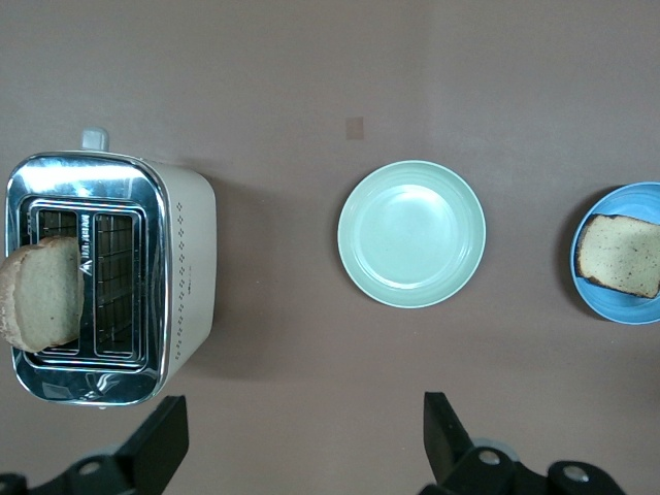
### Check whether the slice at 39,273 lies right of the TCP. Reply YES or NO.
NO

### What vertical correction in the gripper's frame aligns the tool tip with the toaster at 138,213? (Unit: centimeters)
7.9 up

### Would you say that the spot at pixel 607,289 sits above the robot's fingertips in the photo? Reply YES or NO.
YES

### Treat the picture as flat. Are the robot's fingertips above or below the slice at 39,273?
below

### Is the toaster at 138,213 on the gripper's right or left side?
left

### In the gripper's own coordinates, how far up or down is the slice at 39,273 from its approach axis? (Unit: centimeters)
2.6 up

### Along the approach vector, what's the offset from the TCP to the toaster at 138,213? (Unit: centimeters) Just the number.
21.2

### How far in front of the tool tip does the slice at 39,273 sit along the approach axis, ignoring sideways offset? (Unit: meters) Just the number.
0.194

